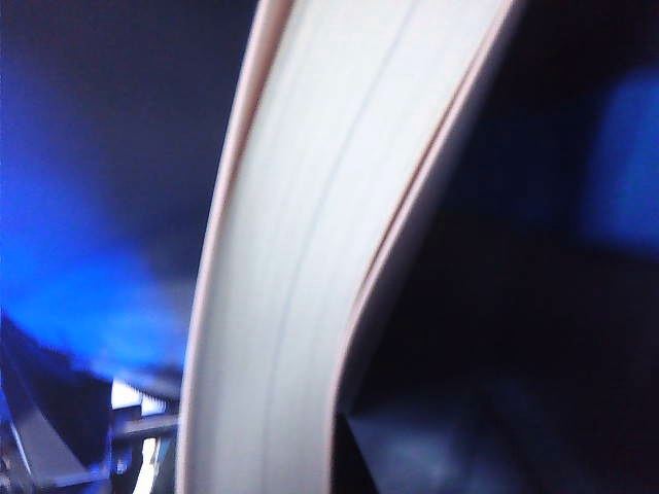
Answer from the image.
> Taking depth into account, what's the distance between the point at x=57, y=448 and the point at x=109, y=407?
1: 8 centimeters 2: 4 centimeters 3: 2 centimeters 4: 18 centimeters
2
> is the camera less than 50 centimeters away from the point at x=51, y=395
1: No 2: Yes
2
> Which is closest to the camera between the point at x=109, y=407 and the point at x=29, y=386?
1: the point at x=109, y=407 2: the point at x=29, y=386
2
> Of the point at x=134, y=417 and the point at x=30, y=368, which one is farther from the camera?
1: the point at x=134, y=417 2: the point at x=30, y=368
1
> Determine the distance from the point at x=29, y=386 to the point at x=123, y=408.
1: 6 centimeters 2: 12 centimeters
1
